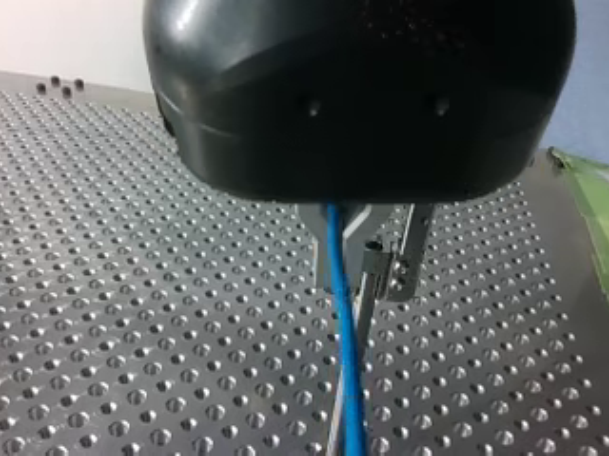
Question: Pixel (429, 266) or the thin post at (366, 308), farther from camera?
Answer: Pixel (429, 266).

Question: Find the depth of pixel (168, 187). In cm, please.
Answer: That's 47.6 centimetres.

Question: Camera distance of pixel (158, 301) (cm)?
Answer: It's 34.8 centimetres away.

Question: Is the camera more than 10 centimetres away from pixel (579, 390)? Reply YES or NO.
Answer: YES

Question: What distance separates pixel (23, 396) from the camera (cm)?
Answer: About 27.9 centimetres from the camera.

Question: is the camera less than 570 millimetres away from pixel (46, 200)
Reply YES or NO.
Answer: YES

